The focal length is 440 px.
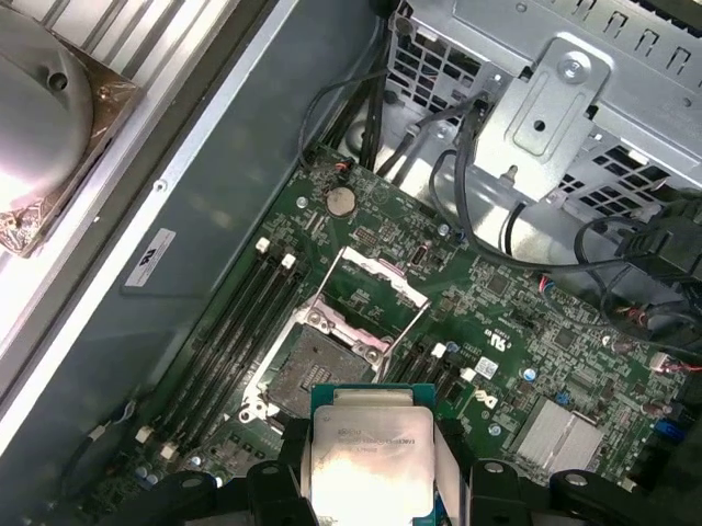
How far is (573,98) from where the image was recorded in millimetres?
226

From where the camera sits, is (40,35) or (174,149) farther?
(40,35)

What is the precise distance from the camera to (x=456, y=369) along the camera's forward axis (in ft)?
0.955

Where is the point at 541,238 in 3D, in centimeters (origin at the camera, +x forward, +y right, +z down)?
(31.6, 14.1, -2.2)

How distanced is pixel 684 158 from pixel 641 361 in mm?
142

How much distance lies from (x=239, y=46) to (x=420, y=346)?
20.3cm

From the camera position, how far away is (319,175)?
309 mm

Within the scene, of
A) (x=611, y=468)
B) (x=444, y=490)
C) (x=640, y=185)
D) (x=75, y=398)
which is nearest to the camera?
(x=444, y=490)

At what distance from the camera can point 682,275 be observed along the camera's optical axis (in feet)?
0.752

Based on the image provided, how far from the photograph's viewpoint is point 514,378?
296 millimetres

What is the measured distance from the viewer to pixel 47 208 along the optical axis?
1.067ft

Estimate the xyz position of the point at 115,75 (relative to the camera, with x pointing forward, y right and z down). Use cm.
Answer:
(33.0, -17.8, -14.8)

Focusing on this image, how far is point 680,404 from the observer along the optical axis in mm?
288

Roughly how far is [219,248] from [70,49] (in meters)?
0.216

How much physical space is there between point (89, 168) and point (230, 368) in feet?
0.631

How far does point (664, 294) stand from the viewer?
294 millimetres

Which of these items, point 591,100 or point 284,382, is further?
point 284,382

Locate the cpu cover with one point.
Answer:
[384, 275]
